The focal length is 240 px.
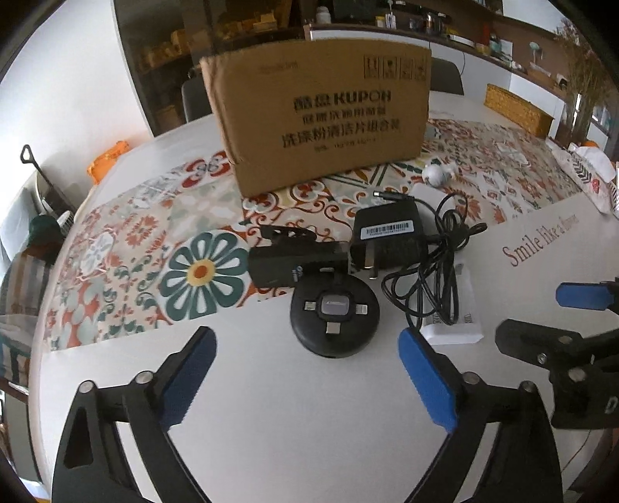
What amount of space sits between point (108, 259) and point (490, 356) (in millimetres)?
394

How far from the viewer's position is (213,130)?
16.37 inches

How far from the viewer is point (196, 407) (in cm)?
12.4

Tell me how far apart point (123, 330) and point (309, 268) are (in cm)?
17.7

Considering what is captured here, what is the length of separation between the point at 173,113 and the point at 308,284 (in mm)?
1258

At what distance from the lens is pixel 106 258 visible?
0.221 meters

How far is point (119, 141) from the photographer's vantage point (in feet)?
3.377

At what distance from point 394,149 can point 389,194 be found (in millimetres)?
106

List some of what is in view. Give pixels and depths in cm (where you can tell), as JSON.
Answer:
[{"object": "woven basket", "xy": [516, 108]}, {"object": "black power adapter", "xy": [389, 235], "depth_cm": 14.9}, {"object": "round black cable hub", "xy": [335, 315]}, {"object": "brown cardboard box", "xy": [321, 112], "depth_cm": 18.5}]

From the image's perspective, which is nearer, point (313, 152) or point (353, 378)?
point (353, 378)

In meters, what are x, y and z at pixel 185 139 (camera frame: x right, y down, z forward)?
(-0.262, -0.269, 0.417)

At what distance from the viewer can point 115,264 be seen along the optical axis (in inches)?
8.34

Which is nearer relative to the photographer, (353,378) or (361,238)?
(353,378)

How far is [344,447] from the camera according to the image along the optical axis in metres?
0.105

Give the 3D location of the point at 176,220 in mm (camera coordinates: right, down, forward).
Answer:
(-148, -48, 240)

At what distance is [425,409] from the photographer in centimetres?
11.1

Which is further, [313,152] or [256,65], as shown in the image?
[313,152]

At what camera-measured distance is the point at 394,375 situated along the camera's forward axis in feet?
0.420
